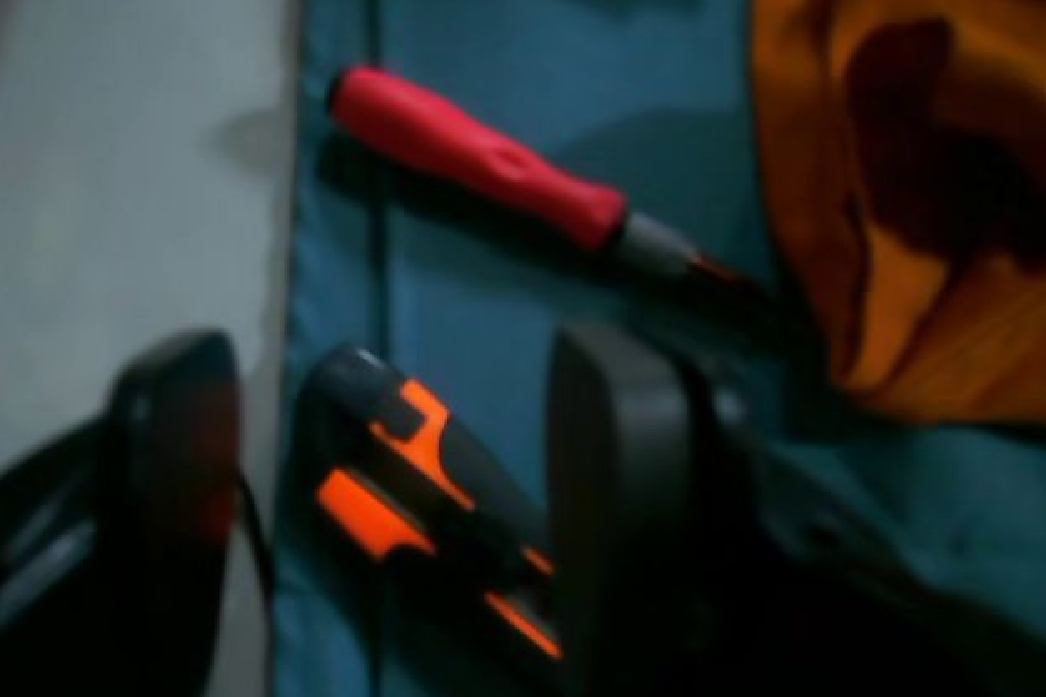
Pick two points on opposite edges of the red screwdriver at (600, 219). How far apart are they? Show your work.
Real size ≈ 12.7 cm
Edges: (333, 86), (773, 306)
Size in pixels = √((773 - 333)² + (306 - 86)²) = 492 px
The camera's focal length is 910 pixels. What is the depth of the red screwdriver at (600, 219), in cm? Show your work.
Depth = focal length × real size / size in pixels = 910 × 12.7 / 492 = 23.5 cm
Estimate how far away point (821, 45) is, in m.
0.24
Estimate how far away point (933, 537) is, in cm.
23.5
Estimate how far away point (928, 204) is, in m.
0.22
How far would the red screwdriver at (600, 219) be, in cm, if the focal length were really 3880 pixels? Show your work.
Depth = focal length × real size / size in pixels = 3880 × 12.7 / 492 = 100.2 cm
